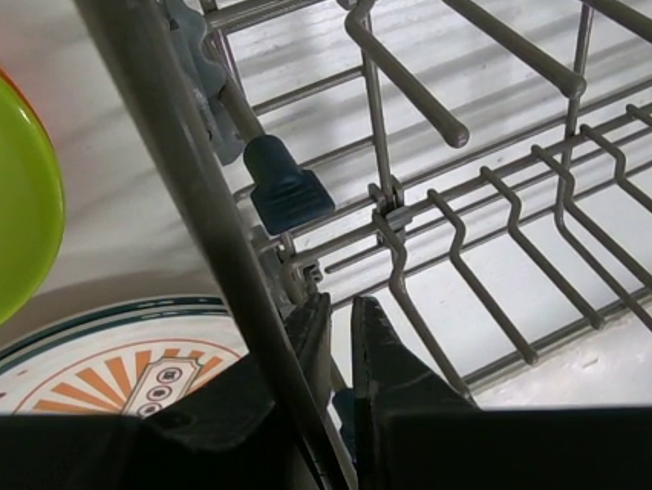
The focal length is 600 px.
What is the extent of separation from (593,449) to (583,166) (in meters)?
0.336

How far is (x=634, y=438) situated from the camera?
0.032 m

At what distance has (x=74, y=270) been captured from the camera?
0.824ft

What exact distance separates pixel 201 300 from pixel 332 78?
0.349 feet

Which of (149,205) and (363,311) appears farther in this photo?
(149,205)

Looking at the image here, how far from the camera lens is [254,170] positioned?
0.367ft

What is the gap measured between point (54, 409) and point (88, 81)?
16.3cm

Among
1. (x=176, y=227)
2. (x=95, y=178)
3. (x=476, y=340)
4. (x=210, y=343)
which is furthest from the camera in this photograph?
(x=476, y=340)

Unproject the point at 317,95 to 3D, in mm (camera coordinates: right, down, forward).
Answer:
(-3, -59, 239)

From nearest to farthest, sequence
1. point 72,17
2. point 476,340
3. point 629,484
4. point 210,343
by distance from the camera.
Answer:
point 629,484 → point 72,17 → point 210,343 → point 476,340

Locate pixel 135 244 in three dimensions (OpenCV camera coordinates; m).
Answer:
(-0.079, 0.000, 0.254)

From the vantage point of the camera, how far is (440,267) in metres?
0.352

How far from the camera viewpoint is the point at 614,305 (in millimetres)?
486

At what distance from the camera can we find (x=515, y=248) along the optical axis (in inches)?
14.62

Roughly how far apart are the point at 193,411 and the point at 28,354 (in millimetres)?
192

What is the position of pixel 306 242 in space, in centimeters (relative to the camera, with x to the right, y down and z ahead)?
(-0.9, -0.1, 28.5)

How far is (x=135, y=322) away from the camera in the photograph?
246 millimetres

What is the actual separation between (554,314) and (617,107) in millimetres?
198

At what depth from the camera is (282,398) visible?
7.5cm

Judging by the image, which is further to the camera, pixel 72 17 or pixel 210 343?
pixel 210 343

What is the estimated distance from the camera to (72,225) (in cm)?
23.7

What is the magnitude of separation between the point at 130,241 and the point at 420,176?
0.137 metres

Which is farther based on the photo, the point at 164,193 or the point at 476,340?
the point at 476,340
